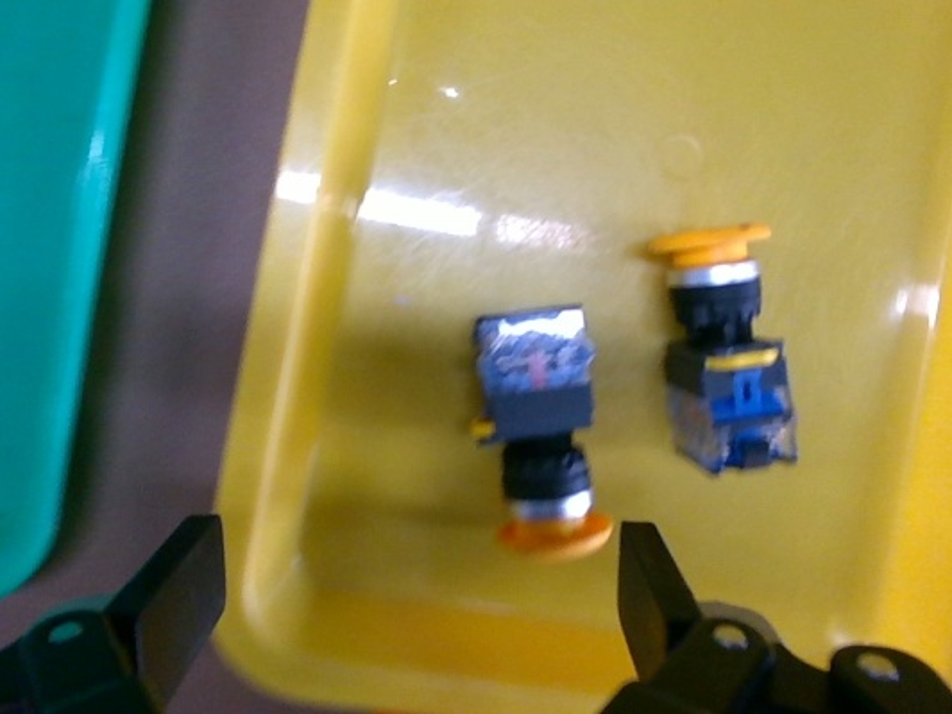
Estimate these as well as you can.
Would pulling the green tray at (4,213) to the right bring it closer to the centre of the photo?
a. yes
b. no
a

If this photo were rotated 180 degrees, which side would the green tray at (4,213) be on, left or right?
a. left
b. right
b

